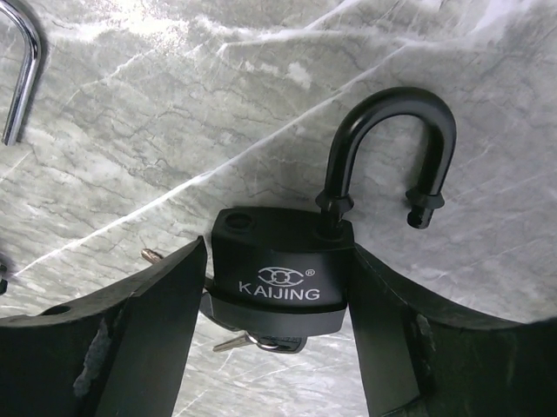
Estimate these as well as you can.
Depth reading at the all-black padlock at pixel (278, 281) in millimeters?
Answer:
125
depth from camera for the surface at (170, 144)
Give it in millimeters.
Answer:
126
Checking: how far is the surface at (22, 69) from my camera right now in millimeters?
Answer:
112
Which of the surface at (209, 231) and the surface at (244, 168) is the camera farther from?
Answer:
surface at (209, 231)
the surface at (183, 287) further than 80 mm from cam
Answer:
yes
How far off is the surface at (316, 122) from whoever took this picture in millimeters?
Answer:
115
